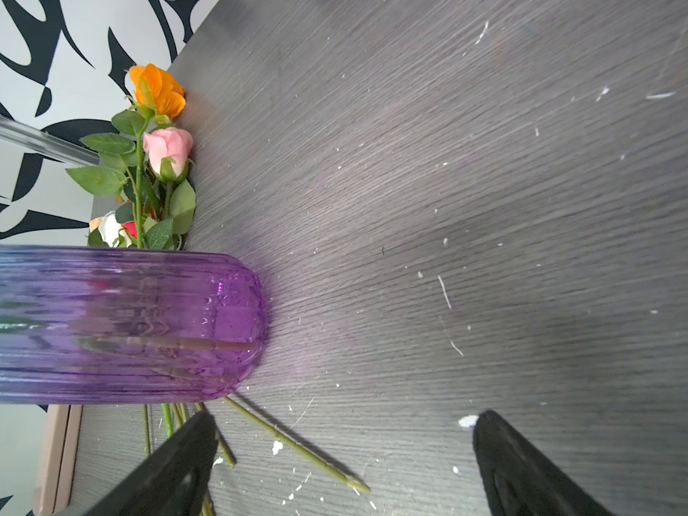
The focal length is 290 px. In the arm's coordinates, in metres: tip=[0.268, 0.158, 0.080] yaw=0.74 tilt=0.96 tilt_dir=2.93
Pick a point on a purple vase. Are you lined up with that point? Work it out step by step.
Purple vase: pixel (74, 324)
Going straight down, the gripper lands at: (434, 394)
Gap right in the image ≈ -0.149 m
Gap up in the image ≈ 0.034 m
Image right, in the arm's axes = (cos(yaw), sin(yaw)) = (cos(0.74), sin(0.74)) = (0.738, 0.674)
Image up, in the arm's axes = (-sin(yaw), cos(yaw)) = (-0.674, 0.738)
Move = gap right × image right + gap up × image up = -0.149 × (0.738, 0.674) + 0.034 × (-0.674, 0.738) = (-0.133, -0.075) m
Goal = tip + move = (0.268, 0.158) + (-0.133, -0.075) = (0.135, 0.083) m
Length of the move = √((-0.133)² + (-0.075)²) = 0.153 m
Lined up (within 0.02 m)? 0.153 ≥ 0.02, so no
